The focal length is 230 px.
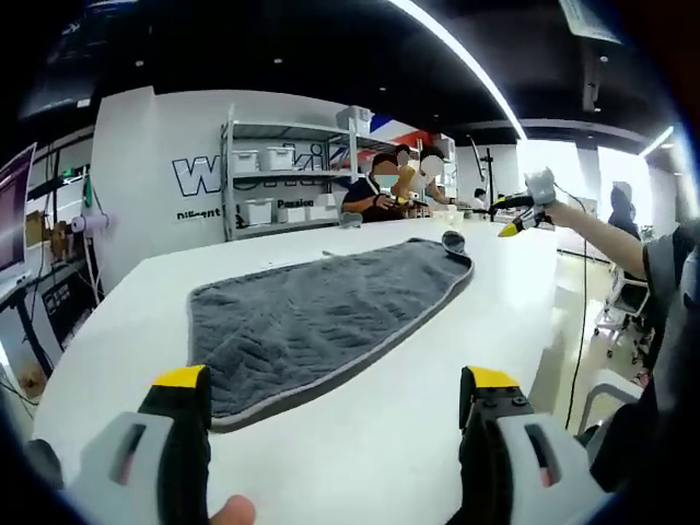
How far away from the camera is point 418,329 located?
267mm

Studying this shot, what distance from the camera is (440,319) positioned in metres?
0.285

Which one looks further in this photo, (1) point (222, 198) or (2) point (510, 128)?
(2) point (510, 128)

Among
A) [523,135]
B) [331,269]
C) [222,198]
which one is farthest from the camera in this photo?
[523,135]

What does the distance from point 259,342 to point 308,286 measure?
19.2 cm

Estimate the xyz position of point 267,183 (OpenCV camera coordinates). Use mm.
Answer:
(-1119, -1165, 2978)

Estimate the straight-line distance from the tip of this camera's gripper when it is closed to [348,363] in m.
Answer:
0.082

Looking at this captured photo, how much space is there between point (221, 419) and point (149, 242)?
3.022 metres

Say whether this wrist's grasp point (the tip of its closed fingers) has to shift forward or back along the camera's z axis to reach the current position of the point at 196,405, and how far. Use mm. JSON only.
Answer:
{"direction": "back", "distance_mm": 57}

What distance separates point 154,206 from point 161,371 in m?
2.975

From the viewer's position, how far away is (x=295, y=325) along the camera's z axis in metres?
0.260

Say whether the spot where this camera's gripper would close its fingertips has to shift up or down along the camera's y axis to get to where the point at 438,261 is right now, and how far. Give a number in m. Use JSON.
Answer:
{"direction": "up", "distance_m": 0.060}

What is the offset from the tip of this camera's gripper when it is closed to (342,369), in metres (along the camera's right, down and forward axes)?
(-0.001, 0.040, 0.067)

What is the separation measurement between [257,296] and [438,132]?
6302 mm

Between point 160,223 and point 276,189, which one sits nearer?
point 160,223

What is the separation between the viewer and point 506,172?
4.594 meters

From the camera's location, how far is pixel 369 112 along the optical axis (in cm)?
328.9

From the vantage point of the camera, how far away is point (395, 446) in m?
0.118

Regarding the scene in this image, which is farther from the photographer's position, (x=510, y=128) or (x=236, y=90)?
(x=510, y=128)

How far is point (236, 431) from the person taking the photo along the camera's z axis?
0.415 feet

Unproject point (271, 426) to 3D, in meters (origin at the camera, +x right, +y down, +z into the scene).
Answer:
(-0.057, 0.120, 0.137)

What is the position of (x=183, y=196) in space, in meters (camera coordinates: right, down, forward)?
(-2.066, -0.880, 2.290)

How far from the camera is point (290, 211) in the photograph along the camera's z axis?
272.4 centimetres

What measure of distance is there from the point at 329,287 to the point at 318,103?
4005 mm

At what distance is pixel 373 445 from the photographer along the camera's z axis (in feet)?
0.397

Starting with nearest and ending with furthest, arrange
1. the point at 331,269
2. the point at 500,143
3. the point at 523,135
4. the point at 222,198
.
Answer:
the point at 331,269 < the point at 222,198 < the point at 523,135 < the point at 500,143

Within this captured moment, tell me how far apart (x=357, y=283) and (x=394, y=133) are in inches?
205.90
